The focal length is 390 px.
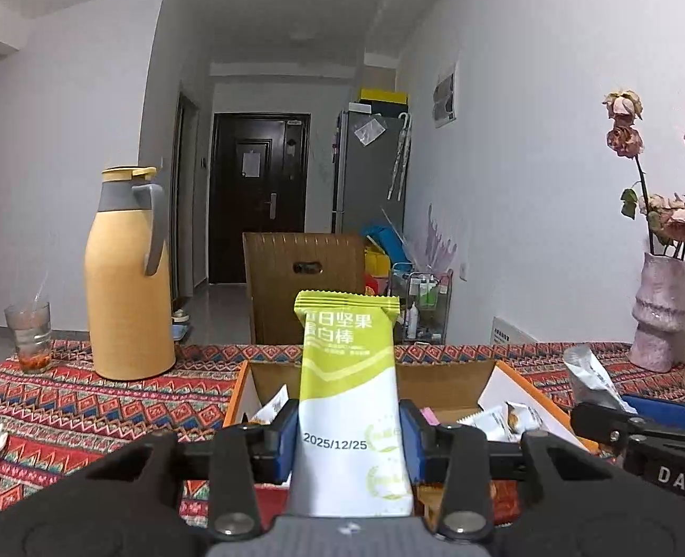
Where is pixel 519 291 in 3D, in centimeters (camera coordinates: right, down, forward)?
(70.4, 4.3, 146.4)

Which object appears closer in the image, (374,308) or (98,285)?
(374,308)

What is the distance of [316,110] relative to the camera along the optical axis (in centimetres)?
453.9

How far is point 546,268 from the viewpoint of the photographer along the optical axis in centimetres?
128.5

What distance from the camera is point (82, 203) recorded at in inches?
92.50

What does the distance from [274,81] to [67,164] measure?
9.315 ft

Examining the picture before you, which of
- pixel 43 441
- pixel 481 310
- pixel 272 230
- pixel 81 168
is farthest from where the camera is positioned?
pixel 272 230

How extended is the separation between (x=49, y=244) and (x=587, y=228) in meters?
3.226

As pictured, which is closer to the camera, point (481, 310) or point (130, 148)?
point (481, 310)

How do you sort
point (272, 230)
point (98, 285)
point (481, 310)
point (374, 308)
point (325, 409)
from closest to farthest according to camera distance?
1. point (325, 409)
2. point (374, 308)
3. point (98, 285)
4. point (481, 310)
5. point (272, 230)

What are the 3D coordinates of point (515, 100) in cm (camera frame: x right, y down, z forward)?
(73.1, -78.0, 146.0)

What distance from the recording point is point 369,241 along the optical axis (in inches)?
116.49

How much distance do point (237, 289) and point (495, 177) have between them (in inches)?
134.40

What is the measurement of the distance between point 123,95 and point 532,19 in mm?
2529

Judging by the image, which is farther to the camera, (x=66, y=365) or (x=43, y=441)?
(x=66, y=365)

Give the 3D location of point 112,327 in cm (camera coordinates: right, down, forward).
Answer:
(-32.9, 6.4, 49.4)

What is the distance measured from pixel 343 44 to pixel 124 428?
13.342 feet

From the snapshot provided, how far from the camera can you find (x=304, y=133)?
459.7cm

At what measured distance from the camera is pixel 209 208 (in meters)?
4.617

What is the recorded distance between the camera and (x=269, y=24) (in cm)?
310.6

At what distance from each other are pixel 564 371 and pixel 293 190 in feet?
14.476

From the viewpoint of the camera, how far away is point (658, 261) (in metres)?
0.597

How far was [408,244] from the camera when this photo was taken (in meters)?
2.991
